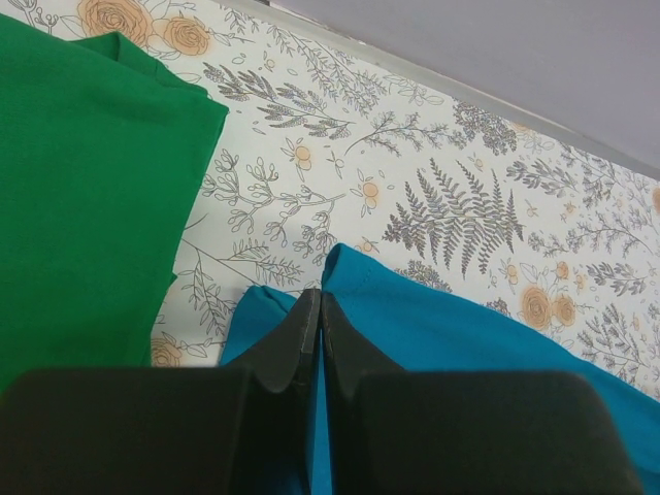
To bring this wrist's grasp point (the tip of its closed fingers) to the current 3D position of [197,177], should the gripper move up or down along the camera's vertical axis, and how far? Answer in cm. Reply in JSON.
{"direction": "up", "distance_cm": 5.9}

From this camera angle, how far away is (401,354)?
0.870 ft

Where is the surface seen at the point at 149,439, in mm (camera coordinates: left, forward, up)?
(13, 30, -14)

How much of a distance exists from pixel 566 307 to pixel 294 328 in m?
0.37

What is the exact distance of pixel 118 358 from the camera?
19.6cm

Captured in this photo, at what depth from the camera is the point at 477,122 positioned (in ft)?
1.21

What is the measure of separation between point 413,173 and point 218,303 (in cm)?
18.4

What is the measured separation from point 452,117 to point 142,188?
0.27 meters

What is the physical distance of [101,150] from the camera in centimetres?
20.4

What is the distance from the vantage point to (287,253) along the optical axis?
10.32 inches

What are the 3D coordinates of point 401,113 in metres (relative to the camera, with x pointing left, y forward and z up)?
(-0.065, 0.329, 0.112)

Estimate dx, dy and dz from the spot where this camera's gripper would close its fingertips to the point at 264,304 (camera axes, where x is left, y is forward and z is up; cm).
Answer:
(3.2, 8.6, -1.3)

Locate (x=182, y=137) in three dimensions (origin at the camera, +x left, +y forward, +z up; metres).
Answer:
(0.077, 0.222, 0.063)

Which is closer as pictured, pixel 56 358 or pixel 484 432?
pixel 484 432

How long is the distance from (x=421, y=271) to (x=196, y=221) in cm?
16.9

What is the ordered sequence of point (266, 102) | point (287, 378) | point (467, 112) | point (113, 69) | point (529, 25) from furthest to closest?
point (467, 112) > point (529, 25) > point (266, 102) > point (113, 69) > point (287, 378)

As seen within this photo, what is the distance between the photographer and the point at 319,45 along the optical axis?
0.995 ft

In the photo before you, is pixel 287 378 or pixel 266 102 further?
pixel 266 102

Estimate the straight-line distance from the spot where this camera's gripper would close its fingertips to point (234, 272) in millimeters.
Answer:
108

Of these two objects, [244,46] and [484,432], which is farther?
[244,46]

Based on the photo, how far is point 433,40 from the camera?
0.34 m

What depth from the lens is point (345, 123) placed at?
302 millimetres

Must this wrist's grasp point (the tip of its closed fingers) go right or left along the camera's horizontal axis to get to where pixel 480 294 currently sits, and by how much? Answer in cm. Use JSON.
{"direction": "right", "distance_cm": 13.1}

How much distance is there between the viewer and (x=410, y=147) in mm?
326

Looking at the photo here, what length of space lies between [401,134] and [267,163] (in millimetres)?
121

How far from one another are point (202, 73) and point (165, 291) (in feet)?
0.47

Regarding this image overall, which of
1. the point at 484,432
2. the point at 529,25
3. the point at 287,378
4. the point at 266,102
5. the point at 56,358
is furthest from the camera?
the point at 529,25
